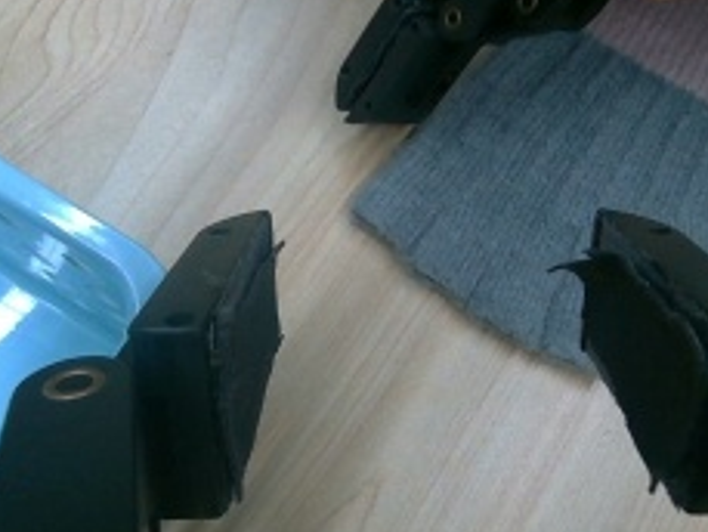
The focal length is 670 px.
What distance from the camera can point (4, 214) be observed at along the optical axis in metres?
0.121

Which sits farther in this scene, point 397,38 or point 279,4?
point 279,4

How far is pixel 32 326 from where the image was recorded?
0.182 metres

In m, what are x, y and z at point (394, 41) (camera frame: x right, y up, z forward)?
(0.011, 0.061, 0.183)

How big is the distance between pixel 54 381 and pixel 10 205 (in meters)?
0.049

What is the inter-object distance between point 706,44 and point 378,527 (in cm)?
20.6

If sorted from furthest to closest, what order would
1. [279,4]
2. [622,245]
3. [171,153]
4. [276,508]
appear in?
[279,4]
[171,153]
[276,508]
[622,245]

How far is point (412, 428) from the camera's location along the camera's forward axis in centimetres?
18.6

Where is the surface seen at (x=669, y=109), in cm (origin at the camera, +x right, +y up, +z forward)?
(11.0, 5.4, 22.8)

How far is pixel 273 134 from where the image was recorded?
21.0 cm

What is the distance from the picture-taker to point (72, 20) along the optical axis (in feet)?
0.704

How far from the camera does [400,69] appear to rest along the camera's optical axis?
18.3cm

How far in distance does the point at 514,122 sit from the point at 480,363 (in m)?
0.081

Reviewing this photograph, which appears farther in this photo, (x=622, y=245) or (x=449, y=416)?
(x=449, y=416)

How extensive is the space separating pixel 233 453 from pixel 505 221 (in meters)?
0.145

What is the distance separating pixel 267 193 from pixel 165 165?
0.031m

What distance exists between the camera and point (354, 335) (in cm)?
19.3

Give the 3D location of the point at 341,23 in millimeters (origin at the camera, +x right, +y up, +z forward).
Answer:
(-4, 82, 227)

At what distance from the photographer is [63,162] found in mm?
199

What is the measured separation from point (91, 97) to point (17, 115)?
21mm

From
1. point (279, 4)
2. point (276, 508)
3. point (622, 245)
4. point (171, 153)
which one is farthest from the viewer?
point (279, 4)

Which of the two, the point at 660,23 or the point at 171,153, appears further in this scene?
the point at 660,23

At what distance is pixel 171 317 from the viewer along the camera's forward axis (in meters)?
0.080
